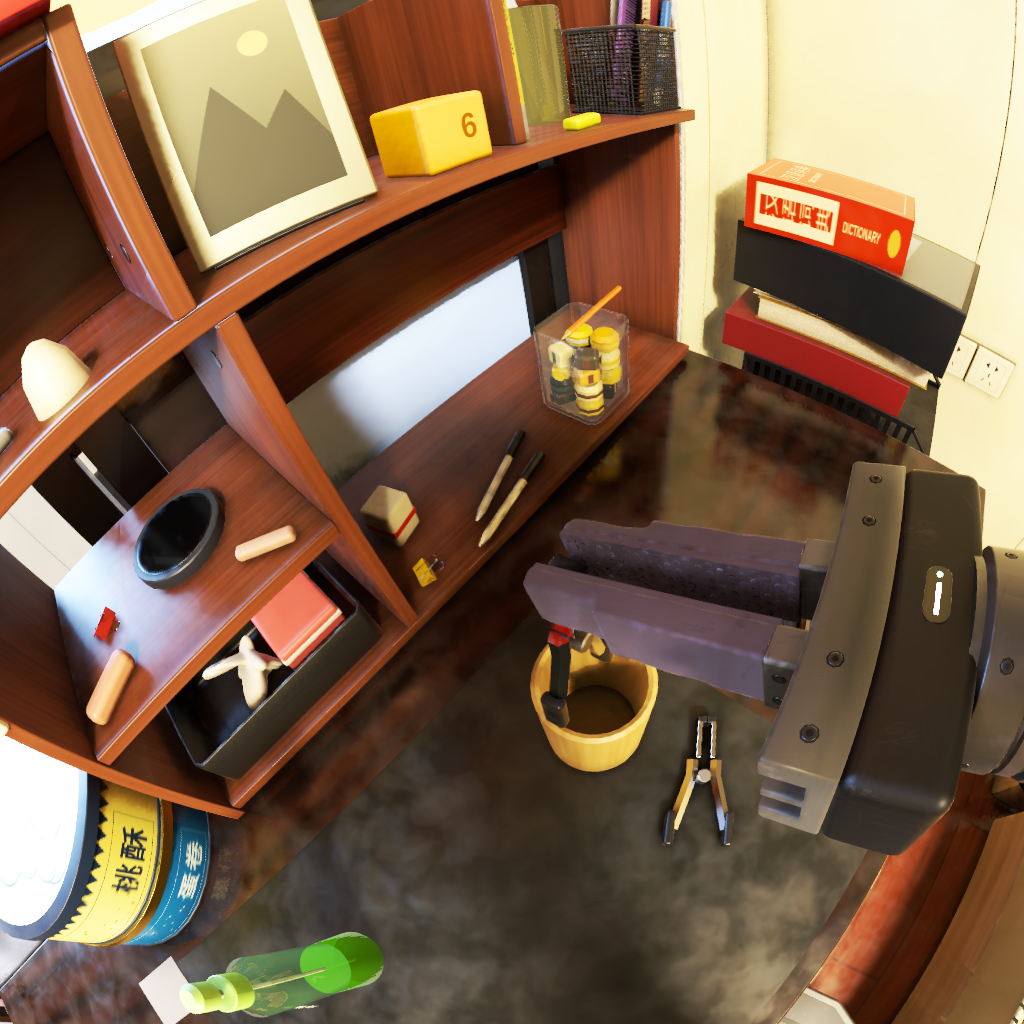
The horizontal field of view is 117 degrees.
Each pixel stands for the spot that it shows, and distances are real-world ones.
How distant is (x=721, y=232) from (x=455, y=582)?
2.221ft

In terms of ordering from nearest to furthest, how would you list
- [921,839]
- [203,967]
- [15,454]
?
[15,454] → [203,967] → [921,839]

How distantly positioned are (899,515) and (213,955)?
23.88 inches

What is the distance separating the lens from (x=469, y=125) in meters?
0.263

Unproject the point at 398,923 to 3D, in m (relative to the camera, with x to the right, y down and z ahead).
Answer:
(-0.094, 0.342, 0.309)

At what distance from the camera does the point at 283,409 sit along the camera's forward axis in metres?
0.264

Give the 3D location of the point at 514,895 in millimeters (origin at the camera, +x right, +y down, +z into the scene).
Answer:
(2, 307, 318)

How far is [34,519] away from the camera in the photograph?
2.987 ft

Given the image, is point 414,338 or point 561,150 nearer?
point 561,150

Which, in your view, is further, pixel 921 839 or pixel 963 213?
pixel 921 839

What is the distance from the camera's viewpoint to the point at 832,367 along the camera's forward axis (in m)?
0.596

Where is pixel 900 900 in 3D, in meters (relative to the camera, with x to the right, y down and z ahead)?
(0.901, 0.901, 0.650)

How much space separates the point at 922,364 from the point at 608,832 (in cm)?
64.9

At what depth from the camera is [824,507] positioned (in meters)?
0.498

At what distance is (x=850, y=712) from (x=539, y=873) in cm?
34.8

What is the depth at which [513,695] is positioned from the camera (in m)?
0.431

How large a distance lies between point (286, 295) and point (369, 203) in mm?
218

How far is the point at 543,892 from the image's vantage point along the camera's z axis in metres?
0.317

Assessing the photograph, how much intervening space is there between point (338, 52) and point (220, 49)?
223mm

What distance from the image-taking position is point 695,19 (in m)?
0.368

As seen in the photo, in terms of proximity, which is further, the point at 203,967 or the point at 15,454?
the point at 203,967

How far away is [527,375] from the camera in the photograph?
0.687m

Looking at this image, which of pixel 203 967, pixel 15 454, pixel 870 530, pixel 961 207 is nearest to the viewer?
pixel 870 530
